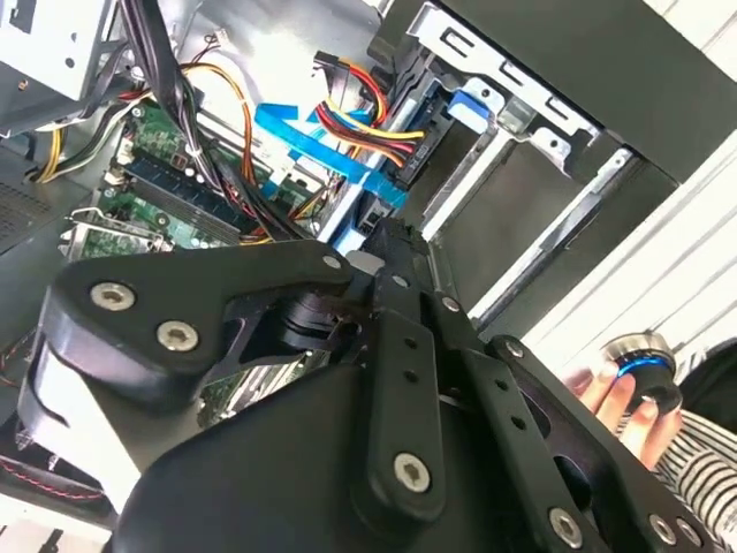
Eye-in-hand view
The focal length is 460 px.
How far into the scene is the point at column 167, row 523, counting from the camera?
1) 5.0 centimetres
2) 2.5 centimetres
3) 1.3 centimetres
4) 0.6 centimetres

1

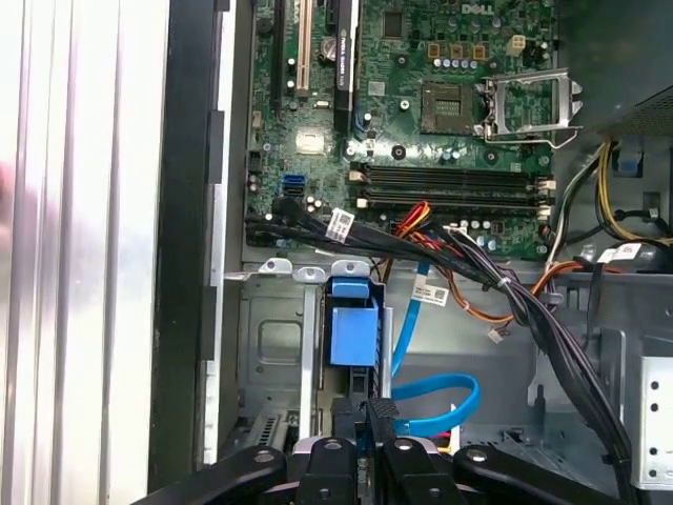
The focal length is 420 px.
How far into the scene is the point at column 592, row 109, counting from the camera?
1) 20.9 centimetres
2) 14.6 centimetres
3) 10.3 centimetres
4) 29.7 centimetres

4

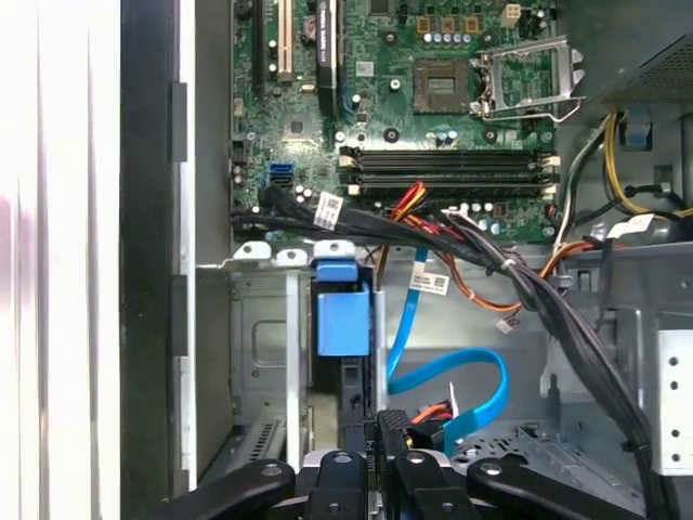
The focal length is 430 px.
How far into the scene is the point at column 203, row 498, counting from the camera?
1) 39.6 centimetres
2) 4.6 centimetres
3) 9.5 centimetres
4) 19.3 centimetres

3

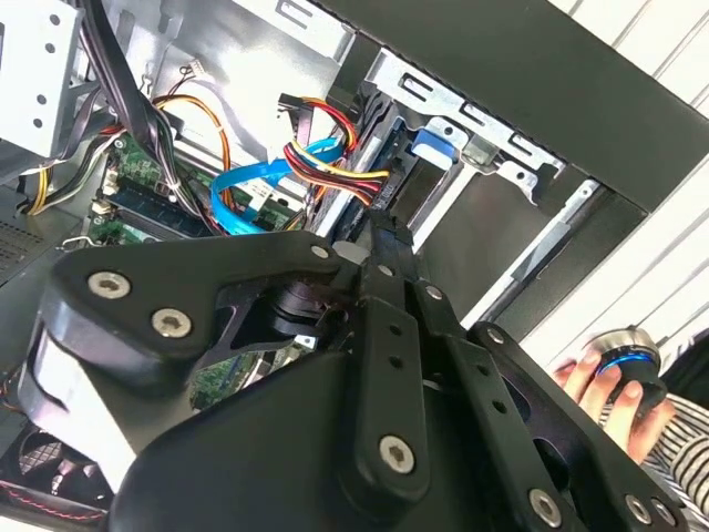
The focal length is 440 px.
How far into the scene is the point at column 410, row 375, counting from the camera?
1) 8.0 centimetres
2) 11.4 centimetres
3) 5.6 centimetres
4) 16.2 centimetres

1

